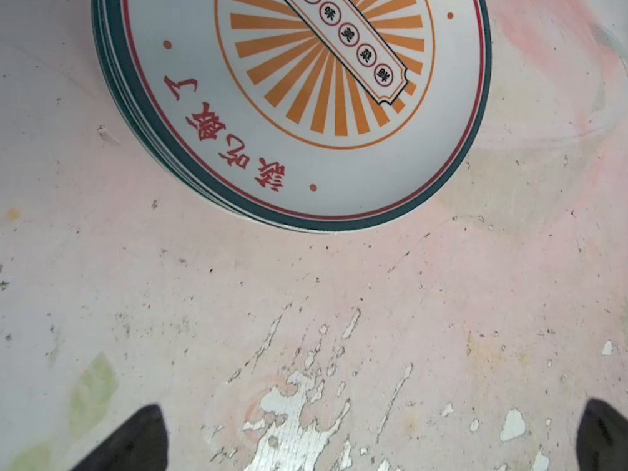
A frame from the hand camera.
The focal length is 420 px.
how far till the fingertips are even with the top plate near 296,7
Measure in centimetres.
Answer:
roughly 14.9 cm
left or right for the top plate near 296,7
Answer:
left
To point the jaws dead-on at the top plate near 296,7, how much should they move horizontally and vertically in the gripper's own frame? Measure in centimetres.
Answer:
left by 3.2 cm; up by 6.6 cm
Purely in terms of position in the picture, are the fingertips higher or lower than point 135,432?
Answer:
higher
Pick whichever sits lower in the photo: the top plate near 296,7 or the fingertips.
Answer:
the fingertips
